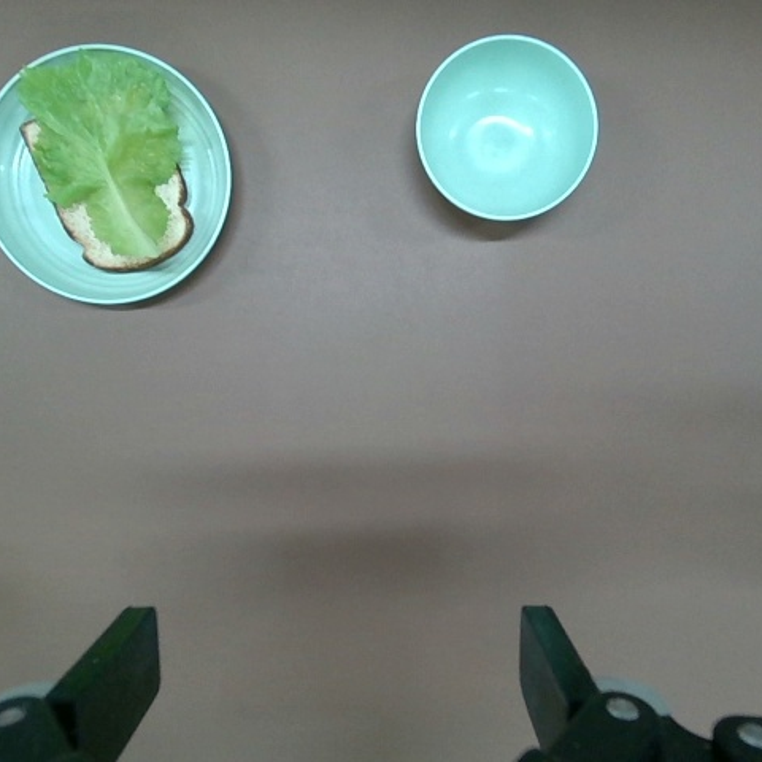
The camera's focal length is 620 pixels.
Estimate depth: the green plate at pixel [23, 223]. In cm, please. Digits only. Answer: 49.5
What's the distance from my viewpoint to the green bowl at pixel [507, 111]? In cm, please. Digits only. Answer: 49.2
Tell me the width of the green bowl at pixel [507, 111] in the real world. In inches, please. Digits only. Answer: 5.4
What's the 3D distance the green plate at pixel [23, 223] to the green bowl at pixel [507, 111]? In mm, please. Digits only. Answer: 401
